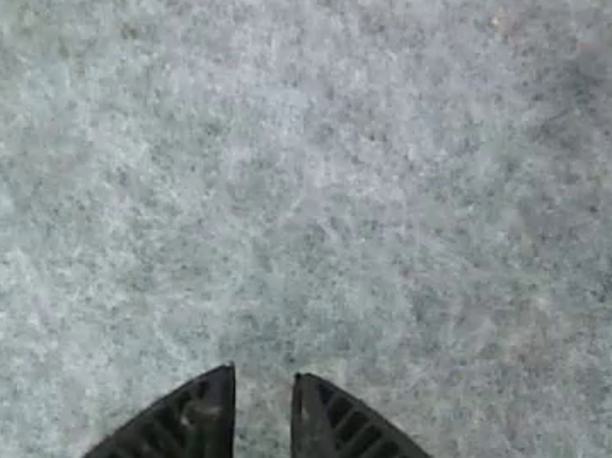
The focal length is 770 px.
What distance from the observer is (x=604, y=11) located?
0.621 feet

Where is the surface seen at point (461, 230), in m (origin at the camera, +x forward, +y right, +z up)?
(0.178, 0.036, 0.000)

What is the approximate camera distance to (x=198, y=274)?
17.0 centimetres

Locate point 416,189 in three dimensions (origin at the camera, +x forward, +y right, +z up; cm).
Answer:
(17.8, 2.6, 0.9)

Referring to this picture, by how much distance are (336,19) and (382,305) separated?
0.222 ft

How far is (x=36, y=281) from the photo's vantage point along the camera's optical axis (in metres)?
0.166

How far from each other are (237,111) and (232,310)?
0.045 metres

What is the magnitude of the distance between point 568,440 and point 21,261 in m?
0.129

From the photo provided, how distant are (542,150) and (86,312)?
0.111m

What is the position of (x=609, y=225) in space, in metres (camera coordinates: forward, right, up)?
(0.182, 0.072, 0.001)

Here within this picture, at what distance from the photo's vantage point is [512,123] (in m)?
0.183

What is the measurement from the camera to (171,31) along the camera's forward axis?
0.582ft

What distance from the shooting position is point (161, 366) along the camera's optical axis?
0.166 metres

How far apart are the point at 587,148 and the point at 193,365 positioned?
105 mm

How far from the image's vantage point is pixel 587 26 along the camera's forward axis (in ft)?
0.618

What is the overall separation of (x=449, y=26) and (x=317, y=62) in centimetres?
3.3

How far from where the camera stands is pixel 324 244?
0.174 metres

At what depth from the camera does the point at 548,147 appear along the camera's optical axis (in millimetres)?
183
